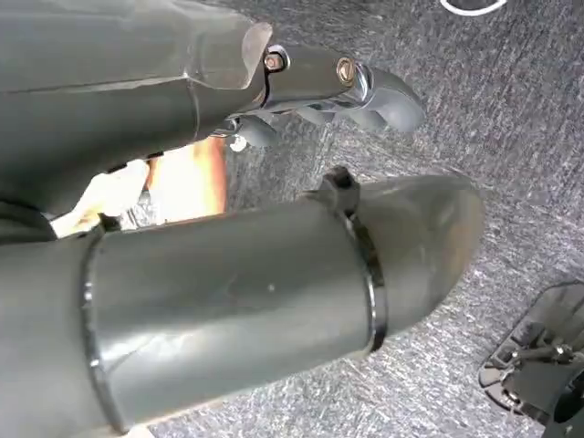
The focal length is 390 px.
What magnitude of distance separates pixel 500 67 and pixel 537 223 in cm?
24.5

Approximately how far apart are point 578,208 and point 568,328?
7.09 inches

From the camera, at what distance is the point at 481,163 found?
60.5cm

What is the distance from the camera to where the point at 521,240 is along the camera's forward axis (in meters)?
0.58

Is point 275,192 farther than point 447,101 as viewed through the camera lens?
Yes

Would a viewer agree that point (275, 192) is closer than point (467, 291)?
No

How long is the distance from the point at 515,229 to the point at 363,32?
0.43 m

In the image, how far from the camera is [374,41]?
68.1 centimetres

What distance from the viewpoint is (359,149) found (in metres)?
0.73

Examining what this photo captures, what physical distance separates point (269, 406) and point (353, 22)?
885 millimetres

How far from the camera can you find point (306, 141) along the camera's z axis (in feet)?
2.62

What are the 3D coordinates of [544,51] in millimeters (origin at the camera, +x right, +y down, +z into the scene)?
(366, -243, 534)

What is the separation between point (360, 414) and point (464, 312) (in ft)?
1.13

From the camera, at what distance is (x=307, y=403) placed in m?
0.91

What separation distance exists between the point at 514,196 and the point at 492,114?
133 millimetres

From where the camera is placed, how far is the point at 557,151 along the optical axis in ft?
1.77

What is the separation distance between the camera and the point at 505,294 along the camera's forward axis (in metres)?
0.61

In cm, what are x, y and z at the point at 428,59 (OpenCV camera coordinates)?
(22.7, -26.5, 63.1)

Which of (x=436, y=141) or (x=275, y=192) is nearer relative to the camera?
(x=436, y=141)

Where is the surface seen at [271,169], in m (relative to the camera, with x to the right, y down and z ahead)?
(-0.042, -0.108, 0.858)

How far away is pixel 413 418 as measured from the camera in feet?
2.47
